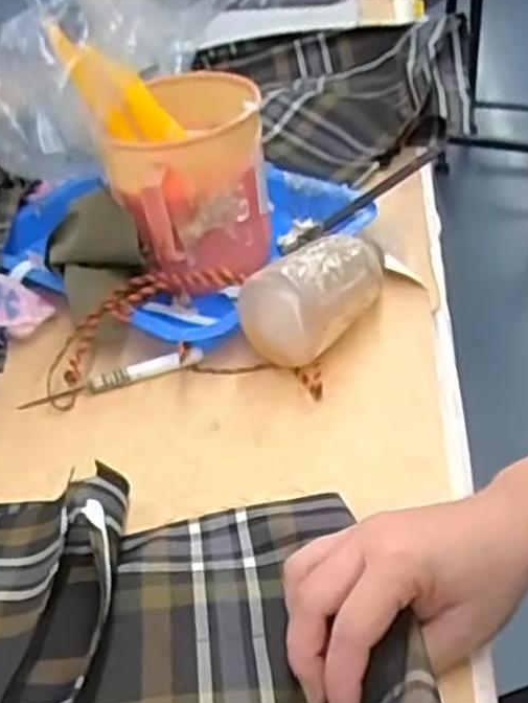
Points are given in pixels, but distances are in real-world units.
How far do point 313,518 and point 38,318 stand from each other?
28.5 cm

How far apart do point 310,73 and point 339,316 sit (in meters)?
0.467

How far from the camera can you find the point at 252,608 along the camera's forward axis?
40.4cm

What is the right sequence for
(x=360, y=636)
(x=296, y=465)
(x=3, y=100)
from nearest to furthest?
1. (x=360, y=636)
2. (x=296, y=465)
3. (x=3, y=100)

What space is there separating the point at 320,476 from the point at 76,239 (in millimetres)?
259

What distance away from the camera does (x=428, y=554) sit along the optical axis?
34.8cm

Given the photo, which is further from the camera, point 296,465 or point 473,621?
point 296,465

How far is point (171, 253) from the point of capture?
1.936ft

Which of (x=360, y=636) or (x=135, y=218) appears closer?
(x=360, y=636)

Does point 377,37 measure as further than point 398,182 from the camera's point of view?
Yes

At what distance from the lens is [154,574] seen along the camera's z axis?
16.72 inches

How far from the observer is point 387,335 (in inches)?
22.52

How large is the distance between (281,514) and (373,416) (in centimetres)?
10.2

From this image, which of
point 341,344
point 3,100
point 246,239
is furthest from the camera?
point 3,100

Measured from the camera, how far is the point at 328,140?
2.618ft

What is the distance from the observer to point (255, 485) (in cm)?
47.4

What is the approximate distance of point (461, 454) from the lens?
478 millimetres

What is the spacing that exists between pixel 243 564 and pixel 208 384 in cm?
15.7

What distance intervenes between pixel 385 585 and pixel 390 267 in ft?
1.043

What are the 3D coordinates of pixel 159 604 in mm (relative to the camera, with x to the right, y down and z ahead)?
(-52, 126, 407)

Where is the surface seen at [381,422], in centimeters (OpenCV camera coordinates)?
(7.2, 4.4, 51.3)

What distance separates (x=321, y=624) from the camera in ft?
1.171

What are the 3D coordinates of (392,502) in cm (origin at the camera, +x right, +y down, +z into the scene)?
(7.1, 8.4, 46.0)
